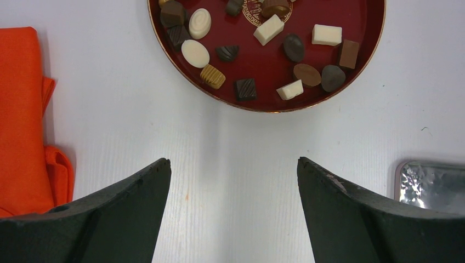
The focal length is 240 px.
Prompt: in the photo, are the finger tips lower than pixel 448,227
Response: No.

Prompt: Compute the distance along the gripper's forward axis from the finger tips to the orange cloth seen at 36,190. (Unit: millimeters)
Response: Around 40 millimeters forward.

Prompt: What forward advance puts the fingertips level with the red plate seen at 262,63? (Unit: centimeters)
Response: Estimated 18.5 centimeters.

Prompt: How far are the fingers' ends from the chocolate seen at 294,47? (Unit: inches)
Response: About 8.2 inches.

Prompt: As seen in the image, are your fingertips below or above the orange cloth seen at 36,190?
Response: The fingertips appear above the orange cloth seen at 36,190 in the image.

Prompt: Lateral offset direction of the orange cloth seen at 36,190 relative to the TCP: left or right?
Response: My answer: left.

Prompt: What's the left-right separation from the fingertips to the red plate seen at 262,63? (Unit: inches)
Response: Maybe 1.5 inches to the right.

